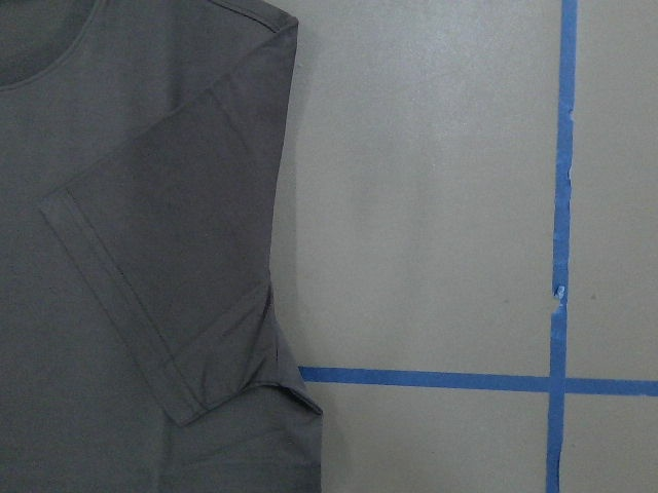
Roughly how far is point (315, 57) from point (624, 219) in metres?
0.226

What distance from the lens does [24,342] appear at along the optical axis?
1.029ft

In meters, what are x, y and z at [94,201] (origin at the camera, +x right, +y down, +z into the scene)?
(-0.156, -0.029, 0.315)

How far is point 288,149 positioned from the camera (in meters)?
0.313

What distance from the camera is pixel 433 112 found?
0.310 m

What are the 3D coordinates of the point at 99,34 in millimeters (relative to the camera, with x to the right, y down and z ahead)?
(-156, -142, 319)

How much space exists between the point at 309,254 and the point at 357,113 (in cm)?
9.8

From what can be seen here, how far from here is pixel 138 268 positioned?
0.312m

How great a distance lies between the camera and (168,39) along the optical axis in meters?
0.318

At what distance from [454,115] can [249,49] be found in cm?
14.2

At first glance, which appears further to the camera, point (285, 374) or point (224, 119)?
point (224, 119)

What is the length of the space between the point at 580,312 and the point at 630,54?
17.0cm

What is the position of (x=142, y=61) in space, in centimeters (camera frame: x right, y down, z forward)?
(-12.6, -12.3, 31.8)

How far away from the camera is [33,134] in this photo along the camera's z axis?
1.044 feet

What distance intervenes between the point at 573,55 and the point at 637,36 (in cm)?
4.4

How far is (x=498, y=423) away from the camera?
0.990 ft

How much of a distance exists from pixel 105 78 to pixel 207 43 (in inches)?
2.85

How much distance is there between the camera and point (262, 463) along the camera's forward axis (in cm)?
30.2

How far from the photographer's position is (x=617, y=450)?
29.8 cm

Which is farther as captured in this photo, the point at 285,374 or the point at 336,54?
the point at 336,54
